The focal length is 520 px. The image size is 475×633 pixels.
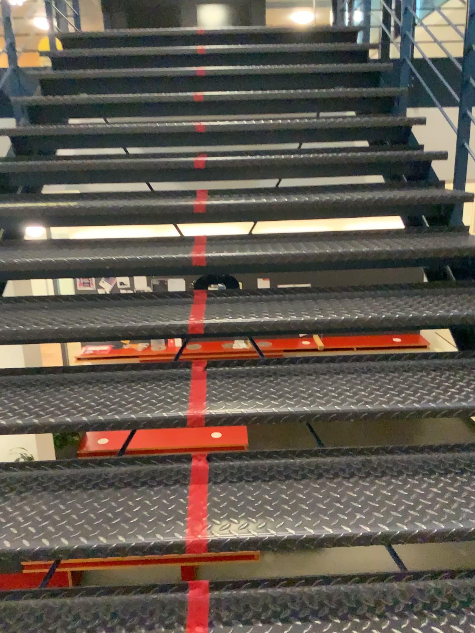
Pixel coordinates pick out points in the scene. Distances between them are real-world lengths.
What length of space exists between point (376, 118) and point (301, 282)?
1.32 m

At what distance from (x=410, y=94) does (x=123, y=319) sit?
214 cm

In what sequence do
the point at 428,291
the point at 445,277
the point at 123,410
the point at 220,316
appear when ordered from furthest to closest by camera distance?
the point at 445,277
the point at 428,291
the point at 220,316
the point at 123,410

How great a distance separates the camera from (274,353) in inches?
68.9

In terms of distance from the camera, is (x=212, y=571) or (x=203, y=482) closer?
(x=212, y=571)

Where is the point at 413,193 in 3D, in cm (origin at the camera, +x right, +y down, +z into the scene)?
(78, -51, 231)

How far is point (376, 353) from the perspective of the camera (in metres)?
1.75

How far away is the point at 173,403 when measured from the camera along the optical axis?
1.51 meters

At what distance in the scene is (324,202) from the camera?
2.30 m

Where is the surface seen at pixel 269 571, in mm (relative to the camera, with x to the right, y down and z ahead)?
(80, 628, 1259)

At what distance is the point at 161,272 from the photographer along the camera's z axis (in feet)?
6.64

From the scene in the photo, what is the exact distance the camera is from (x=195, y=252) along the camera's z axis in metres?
2.11

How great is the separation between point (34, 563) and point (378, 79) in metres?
2.94

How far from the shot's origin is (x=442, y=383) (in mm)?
1555

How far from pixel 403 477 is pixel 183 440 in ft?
2.02

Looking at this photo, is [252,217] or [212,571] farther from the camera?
[252,217]

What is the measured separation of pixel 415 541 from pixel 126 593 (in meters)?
0.70

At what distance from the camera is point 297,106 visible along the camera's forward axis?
2.85m

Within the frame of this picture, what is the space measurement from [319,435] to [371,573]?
0.37 meters

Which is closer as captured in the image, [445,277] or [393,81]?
[445,277]

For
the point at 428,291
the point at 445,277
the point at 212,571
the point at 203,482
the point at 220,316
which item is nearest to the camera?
the point at 212,571

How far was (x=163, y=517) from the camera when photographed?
1.27 meters

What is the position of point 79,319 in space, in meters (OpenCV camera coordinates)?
(-0.52, 0.03, 1.74)
